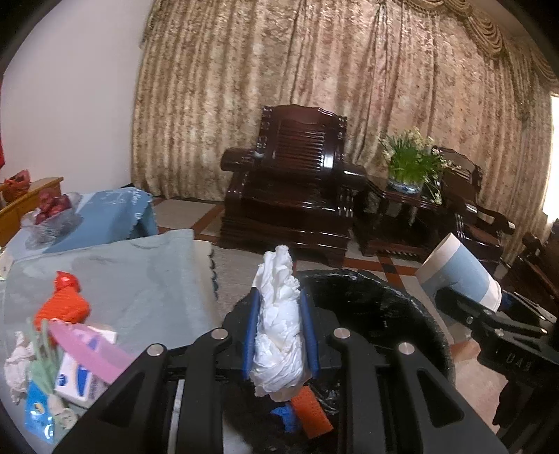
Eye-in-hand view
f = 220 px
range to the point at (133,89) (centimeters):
152.0
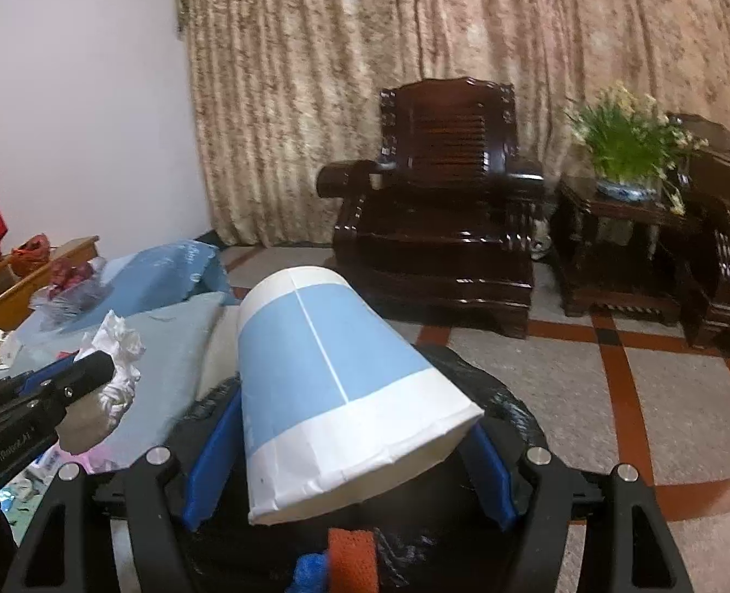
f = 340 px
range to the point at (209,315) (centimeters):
46.9
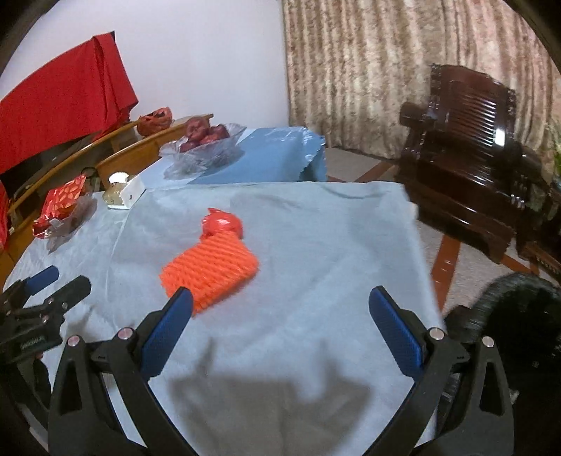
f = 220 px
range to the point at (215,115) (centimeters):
165.2
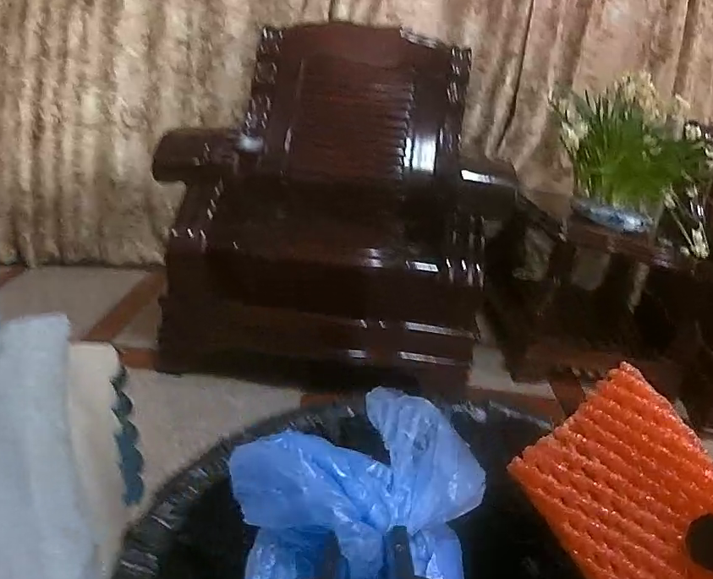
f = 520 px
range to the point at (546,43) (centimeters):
161.2
